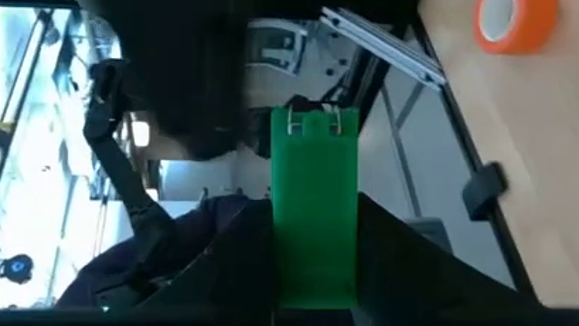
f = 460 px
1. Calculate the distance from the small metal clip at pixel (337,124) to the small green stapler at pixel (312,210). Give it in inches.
0.7 inches
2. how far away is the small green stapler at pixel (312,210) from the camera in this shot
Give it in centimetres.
9.0 centimetres
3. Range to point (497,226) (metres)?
0.388 metres
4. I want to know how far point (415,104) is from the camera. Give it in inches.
20.8 inches
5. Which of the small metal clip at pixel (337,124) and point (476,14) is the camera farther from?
point (476,14)
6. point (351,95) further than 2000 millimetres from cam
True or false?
false
